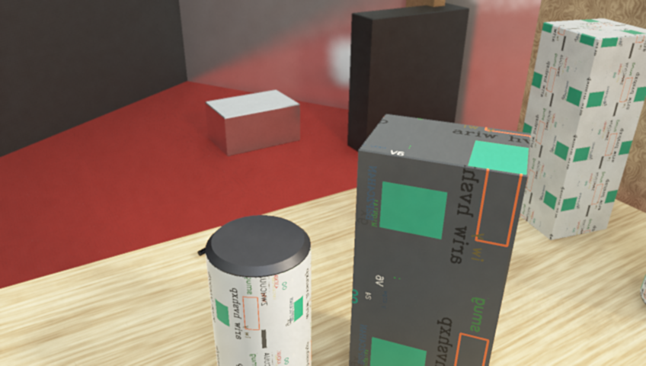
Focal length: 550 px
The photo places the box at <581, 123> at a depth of 50.6 cm.
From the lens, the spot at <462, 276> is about 32.7 cm away.
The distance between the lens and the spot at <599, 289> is 49.5 cm.
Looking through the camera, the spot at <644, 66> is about 50.0 cm away.
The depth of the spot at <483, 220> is 30.6 cm.
